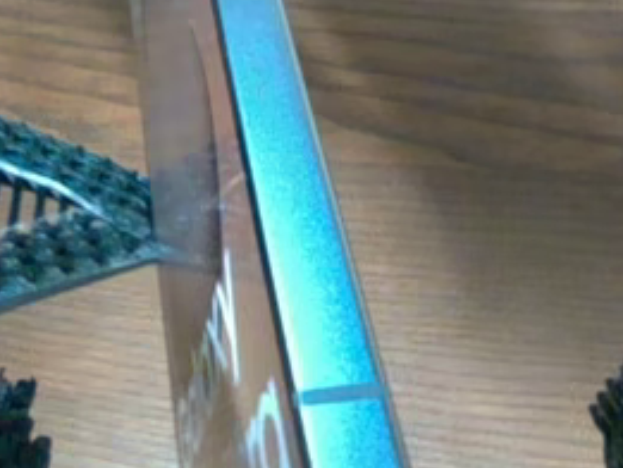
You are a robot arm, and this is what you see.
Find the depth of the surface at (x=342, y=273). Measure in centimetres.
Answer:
Approx. 6.7 cm.
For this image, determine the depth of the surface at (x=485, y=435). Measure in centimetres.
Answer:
Approx. 29.2 cm.
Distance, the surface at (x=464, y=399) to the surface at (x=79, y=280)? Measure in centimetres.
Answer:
Approx. 18.7 cm.
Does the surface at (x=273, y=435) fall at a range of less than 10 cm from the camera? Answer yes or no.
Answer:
Yes.
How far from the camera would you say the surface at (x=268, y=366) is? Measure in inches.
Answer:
Approx. 2.6 in.
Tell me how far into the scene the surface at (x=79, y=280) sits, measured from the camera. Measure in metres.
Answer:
Approx. 0.149 m.
